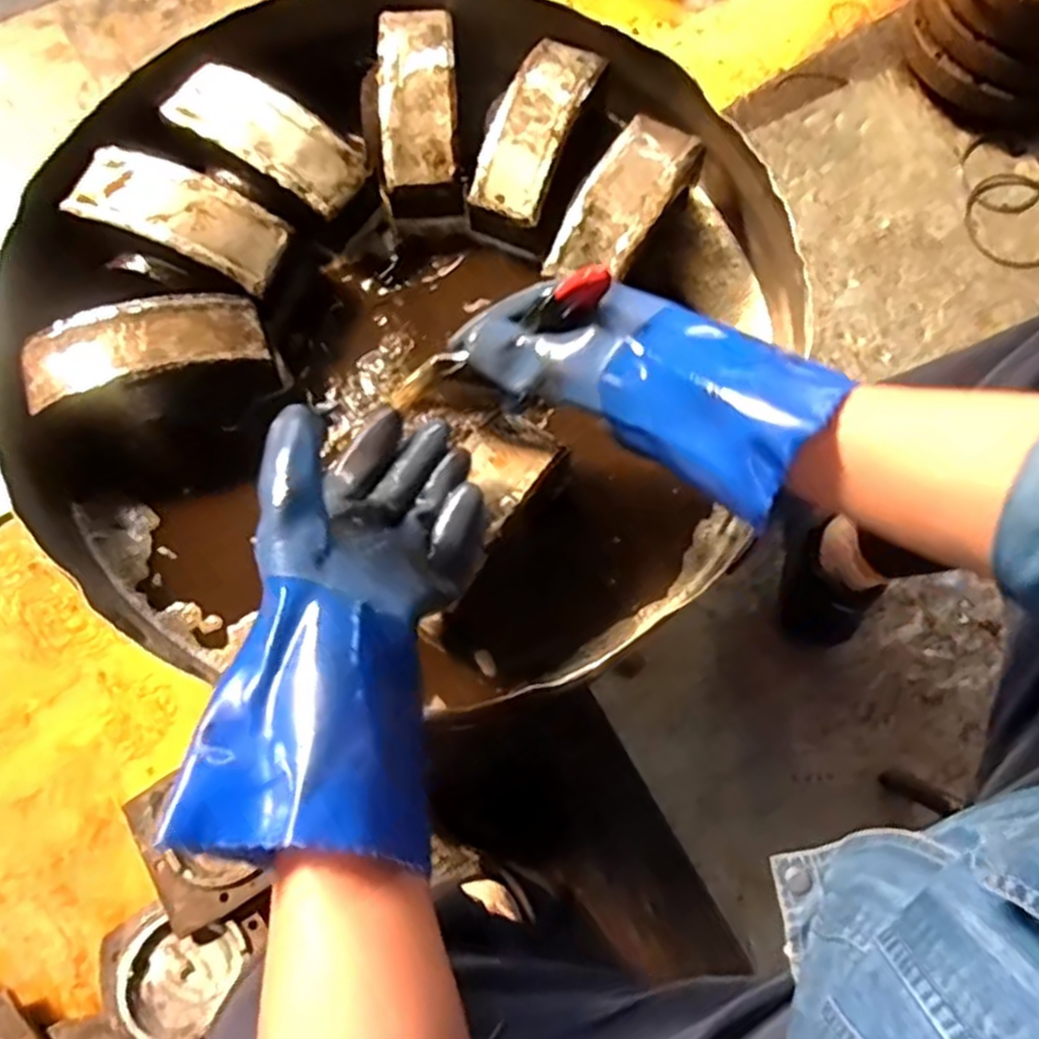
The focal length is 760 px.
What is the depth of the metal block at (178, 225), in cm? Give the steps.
Edge pixels: (85, 171), (280, 257)
True size ≈ 15.2 cm
Size in the image = sqrt((280 - 85)^2 + (257 - 171)^2) = 213 px
Depth = focal length * true size / size in the image = 760 * 15.2 / 213 = 54.2 cm
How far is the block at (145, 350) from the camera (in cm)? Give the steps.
Edge pixels: (21, 372), (258, 316)
True size ≈ 16.6 cm
Size in the image = sqrt((258 - 21)^2 + (372 - 316)^2) = 244 px
Depth = focal length * true size / size in the image = 760 * 16.6 / 244 = 51.7 cm
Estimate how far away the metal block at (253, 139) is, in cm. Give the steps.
Edge pixels: (185, 81), (360, 191)
True size ≈ 15.3 cm
Size in the image = sqrt((360 - 185)^2 + (191 - 81)^2) = 207 px
Depth = focal length * true size / size in the image = 760 * 15.3 / 207 = 56.2 cm
